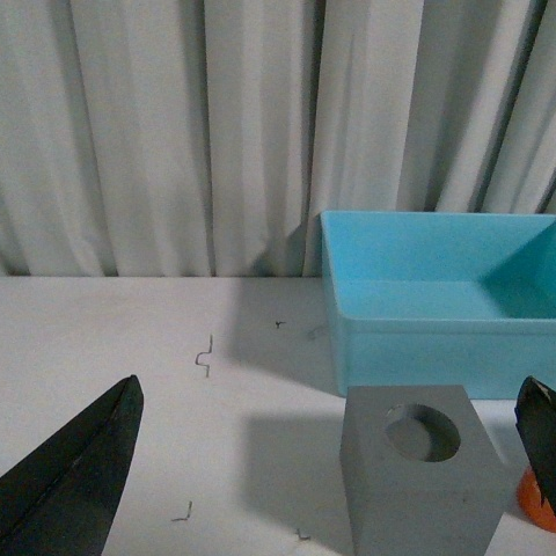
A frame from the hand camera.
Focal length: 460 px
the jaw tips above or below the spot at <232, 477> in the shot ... above
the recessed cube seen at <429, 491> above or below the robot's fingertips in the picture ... below
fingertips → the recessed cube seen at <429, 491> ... 22 centimetres
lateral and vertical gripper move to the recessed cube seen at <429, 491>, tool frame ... right 8 centimetres / down 18 centimetres
